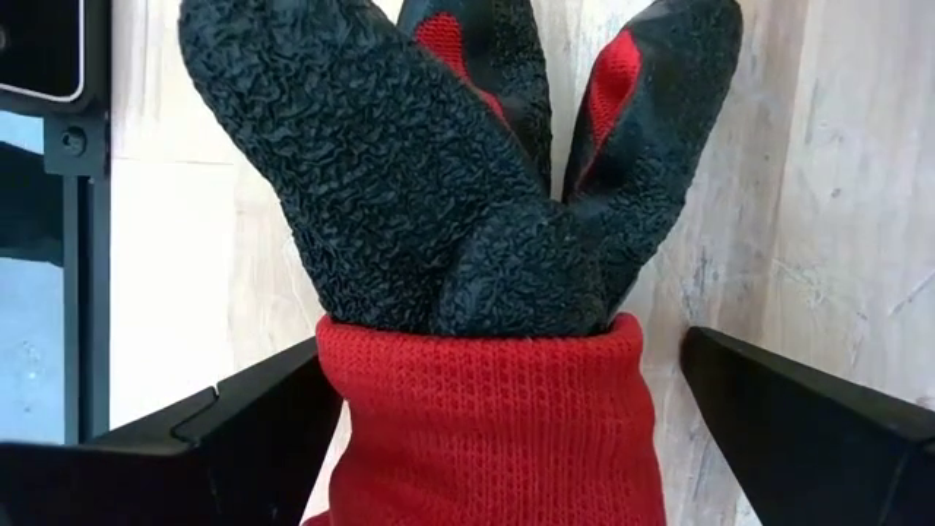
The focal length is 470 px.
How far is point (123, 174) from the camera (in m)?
0.146
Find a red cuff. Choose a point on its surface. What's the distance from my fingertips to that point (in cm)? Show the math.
Where the fingertips would meet: pixel (516, 349), depth ≈ 10.9 cm
Red cuff: pixel (501, 437), depth ≈ 6.5 cm
Forward = object depth − fingertip depth = 6.5 − 10.9 = -4.4 cm
Right of the fingertips ≈ -0.6 cm
Down from the fingertips ≈ 0.5 cm
Total distance = √(forward² + right² + down²) = √((-4.4)² + (-0.6)² + 0.5²) = 4.5 cm
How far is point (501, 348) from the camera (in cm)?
6.4
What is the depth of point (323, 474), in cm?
13.5
